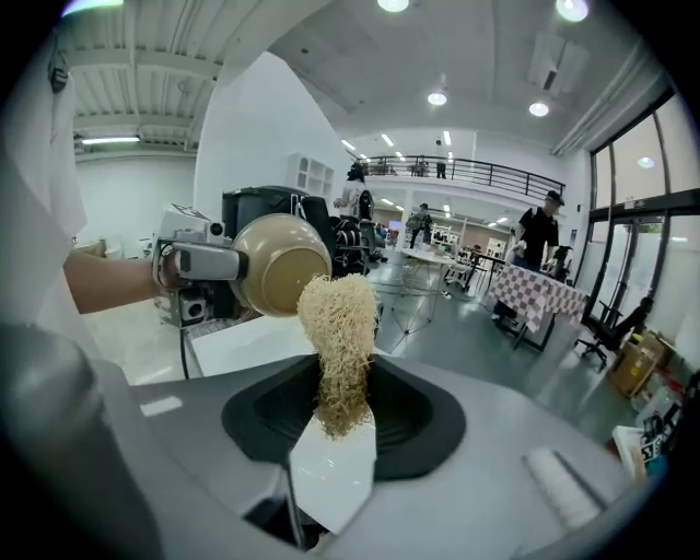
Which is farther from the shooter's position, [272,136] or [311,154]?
[311,154]

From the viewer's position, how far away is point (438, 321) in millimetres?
1685

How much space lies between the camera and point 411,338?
1.368 meters

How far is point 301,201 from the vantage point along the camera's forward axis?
4.972 feet

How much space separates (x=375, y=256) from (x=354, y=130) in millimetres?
5923

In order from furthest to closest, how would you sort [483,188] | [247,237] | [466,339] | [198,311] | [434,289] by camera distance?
[483,188]
[434,289]
[466,339]
[198,311]
[247,237]

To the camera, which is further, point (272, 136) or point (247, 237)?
point (272, 136)

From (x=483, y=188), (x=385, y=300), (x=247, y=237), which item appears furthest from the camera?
(x=483, y=188)

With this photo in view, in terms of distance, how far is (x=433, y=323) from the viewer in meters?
1.636

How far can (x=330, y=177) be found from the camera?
3.290 m

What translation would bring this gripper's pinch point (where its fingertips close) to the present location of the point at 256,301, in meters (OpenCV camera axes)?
(-0.069, -0.030, 0.025)

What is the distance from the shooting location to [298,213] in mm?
1533

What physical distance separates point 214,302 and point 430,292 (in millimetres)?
2772

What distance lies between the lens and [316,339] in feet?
0.313

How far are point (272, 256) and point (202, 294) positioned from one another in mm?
118

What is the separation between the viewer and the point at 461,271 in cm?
282.8

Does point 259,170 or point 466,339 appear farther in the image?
point 259,170

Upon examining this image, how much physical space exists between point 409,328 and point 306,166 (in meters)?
3.083

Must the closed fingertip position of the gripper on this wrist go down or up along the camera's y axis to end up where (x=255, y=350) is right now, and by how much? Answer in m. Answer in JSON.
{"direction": "down", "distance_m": 0.165}

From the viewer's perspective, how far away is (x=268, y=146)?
2.144 meters

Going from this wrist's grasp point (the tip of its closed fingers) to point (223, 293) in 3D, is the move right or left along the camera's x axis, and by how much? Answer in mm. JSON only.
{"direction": "left", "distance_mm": 129}

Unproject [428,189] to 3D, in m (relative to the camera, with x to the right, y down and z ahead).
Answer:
(2.903, -2.956, 5.117)

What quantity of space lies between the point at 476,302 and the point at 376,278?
5.737ft

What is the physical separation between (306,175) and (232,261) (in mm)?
3283

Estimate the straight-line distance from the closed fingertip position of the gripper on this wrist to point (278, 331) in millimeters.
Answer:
479

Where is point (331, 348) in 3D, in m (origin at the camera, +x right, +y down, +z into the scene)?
(-0.008, 0.044, 0.094)

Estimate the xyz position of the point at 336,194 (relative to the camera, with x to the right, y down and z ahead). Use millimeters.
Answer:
(-206, -1831, 3593)
